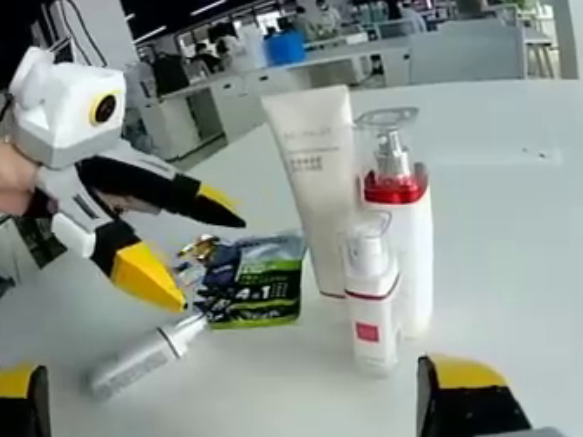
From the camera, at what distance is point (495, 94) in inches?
29.80

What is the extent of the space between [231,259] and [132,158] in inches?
7.49

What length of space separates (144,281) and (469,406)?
179 millimetres

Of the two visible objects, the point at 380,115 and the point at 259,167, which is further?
the point at 259,167

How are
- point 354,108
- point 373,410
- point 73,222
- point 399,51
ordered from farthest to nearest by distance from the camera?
1. point 399,51
2. point 354,108
3. point 373,410
4. point 73,222

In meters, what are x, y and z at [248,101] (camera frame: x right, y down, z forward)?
(-0.333, -0.961, 2.876)

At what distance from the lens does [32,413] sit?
0.07 meters

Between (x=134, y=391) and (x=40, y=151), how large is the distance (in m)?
0.21

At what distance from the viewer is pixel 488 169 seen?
18.03 inches

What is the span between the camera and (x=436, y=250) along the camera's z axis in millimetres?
345

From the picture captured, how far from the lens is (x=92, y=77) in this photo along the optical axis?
202mm

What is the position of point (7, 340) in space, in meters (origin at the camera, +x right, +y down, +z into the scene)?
(-0.358, 0.167, 0.348)

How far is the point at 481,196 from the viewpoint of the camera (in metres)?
0.40

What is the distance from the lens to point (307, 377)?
25.3 cm

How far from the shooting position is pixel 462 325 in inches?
10.08

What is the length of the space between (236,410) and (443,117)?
68.1 cm

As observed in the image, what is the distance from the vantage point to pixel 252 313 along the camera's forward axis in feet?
1.08

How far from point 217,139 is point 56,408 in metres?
3.73

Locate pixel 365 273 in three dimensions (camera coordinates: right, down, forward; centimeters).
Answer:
(4.1, 3.0, 19.5)

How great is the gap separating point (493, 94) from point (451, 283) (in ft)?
2.25

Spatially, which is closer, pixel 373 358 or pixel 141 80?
pixel 373 358

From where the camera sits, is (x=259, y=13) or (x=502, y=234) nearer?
(x=502, y=234)

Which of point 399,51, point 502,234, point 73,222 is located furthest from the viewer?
point 399,51
